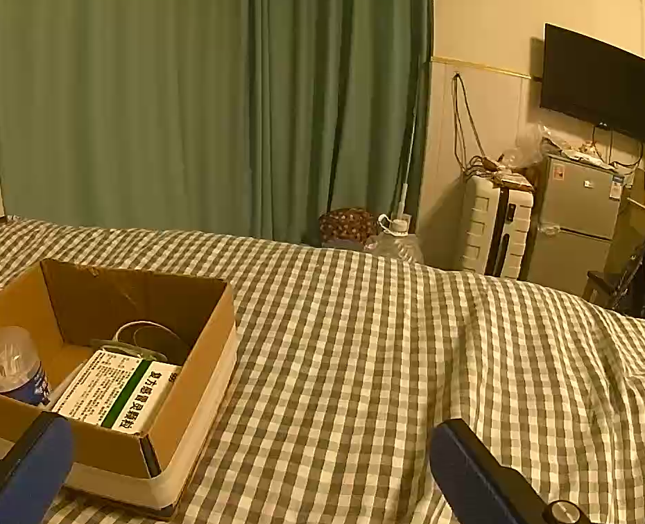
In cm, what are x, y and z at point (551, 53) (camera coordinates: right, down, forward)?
(114.6, -100.9, 168.3)

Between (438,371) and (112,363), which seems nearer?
(112,363)

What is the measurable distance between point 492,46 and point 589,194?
0.857 metres

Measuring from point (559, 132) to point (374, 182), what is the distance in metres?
1.060

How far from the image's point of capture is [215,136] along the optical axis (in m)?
1.825

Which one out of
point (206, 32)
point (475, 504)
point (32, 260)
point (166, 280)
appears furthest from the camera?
point (206, 32)

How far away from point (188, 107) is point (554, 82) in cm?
169.1

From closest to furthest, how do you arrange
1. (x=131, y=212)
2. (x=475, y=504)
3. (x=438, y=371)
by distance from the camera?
(x=475, y=504) < (x=438, y=371) < (x=131, y=212)

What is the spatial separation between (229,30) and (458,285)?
5.926 feet

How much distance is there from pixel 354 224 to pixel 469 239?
26.29 inches

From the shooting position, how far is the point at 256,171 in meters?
2.288

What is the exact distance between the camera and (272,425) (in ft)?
1.169

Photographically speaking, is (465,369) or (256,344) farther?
(256,344)

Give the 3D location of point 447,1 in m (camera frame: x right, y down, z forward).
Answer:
(0.680, -1.312, 1.810)

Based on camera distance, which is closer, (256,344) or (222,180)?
(256,344)

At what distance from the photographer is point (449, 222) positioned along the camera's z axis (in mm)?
2166

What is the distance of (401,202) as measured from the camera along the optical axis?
2.226 meters

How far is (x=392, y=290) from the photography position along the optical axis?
0.551m

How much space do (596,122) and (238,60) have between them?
5.992 ft

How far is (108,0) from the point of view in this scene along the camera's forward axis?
37.89 inches

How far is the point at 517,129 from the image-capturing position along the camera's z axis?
1926mm

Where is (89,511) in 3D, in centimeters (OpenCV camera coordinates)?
(-17.3, 19.2, 25.0)

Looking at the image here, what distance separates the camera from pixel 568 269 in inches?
67.45
